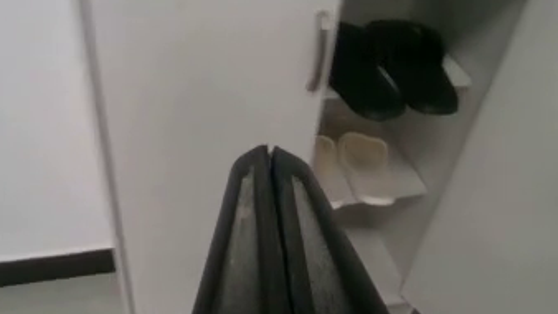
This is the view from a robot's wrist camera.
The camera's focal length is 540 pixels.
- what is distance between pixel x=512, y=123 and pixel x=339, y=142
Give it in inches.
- That's roughly 12.0 inches.
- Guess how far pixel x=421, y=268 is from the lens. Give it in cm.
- I'd estimate 97.5 centimetres.
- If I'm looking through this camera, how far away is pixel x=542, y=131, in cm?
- 71.2 centimetres or so.
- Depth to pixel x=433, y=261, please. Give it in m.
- It's roughly 0.945 metres from the lens.
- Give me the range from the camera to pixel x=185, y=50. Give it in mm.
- That's 546 millimetres.
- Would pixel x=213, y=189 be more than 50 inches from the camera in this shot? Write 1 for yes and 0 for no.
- 0
